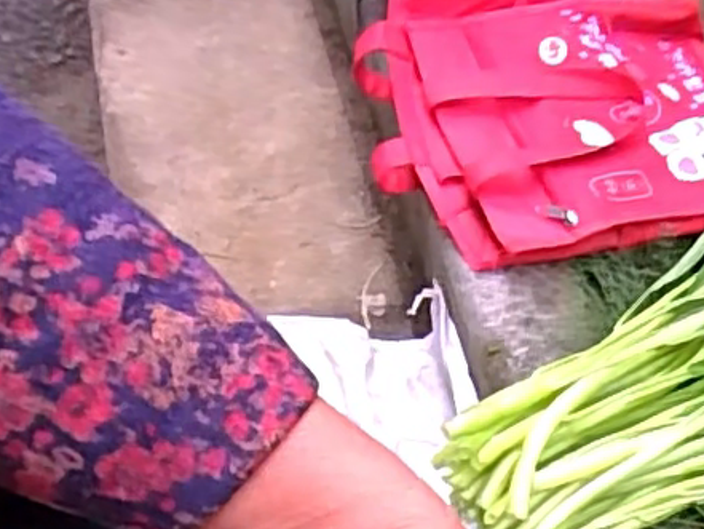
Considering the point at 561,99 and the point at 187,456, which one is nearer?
the point at 187,456

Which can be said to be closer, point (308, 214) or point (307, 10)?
point (308, 214)

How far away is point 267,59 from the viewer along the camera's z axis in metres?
1.08

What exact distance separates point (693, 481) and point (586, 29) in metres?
0.39

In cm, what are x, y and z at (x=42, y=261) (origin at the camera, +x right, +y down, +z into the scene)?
(-7.4, 0.0, 24.5)

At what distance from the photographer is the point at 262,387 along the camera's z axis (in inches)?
9.80

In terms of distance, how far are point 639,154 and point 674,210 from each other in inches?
2.07

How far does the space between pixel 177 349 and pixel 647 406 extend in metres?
0.41

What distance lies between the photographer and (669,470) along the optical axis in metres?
0.56

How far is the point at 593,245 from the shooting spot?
68.4cm

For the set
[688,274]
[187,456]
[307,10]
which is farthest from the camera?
[307,10]

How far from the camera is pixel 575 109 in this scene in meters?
0.75

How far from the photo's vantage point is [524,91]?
75.4 cm

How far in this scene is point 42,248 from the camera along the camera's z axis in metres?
0.25

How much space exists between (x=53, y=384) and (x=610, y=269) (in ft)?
1.68

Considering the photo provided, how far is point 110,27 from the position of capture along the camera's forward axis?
3.711 feet

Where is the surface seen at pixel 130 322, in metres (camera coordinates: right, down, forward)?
(-0.054, 0.015, 0.246)

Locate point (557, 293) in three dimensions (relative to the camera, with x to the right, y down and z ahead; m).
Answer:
(0.146, 0.020, 0.682)

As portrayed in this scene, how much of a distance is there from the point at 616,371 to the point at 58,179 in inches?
16.02

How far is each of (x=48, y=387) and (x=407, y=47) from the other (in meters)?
0.60

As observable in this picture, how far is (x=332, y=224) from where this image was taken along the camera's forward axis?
0.92 m

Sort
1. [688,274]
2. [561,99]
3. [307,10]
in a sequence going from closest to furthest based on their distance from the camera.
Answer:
[688,274]
[561,99]
[307,10]

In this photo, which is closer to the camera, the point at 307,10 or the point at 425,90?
the point at 425,90
